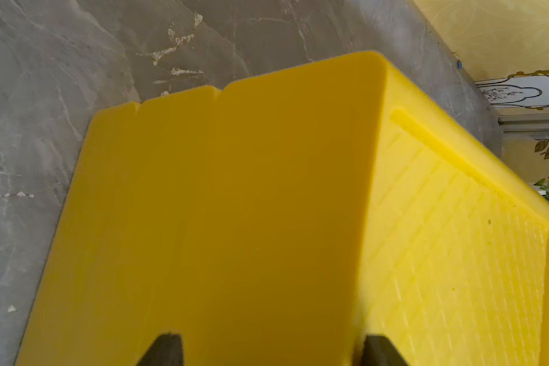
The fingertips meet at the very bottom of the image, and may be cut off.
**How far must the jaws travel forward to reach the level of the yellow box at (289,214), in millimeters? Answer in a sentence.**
The forward distance from the fingertips along the approach axis to the yellow box at (289,214) is 17 mm.

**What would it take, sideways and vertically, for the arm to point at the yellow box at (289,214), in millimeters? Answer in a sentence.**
Centering the claw on the yellow box at (289,214) means moving it 6 mm right and 29 mm up.

